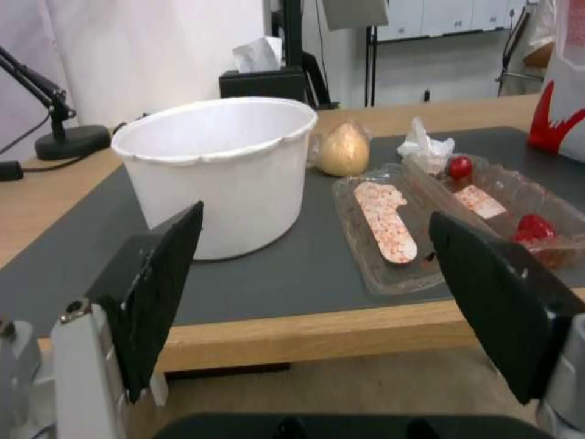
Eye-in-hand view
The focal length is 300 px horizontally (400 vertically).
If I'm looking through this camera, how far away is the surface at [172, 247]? 0.100 metres
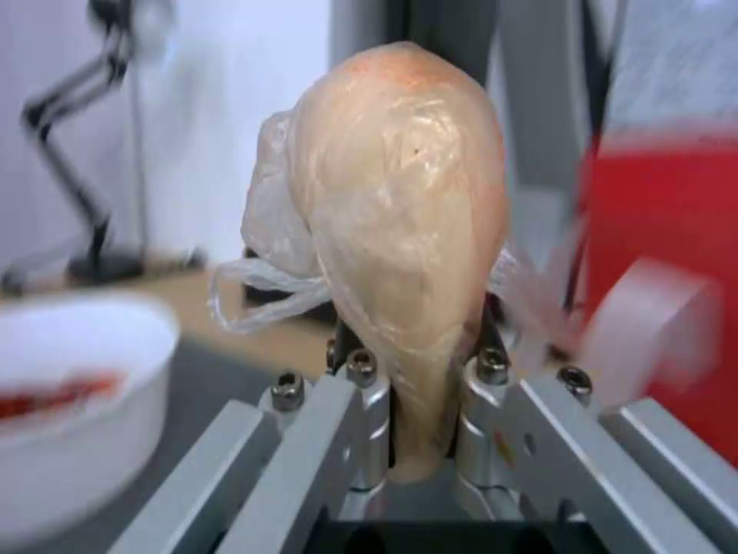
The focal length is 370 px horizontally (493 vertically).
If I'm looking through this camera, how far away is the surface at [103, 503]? 0.357 metres
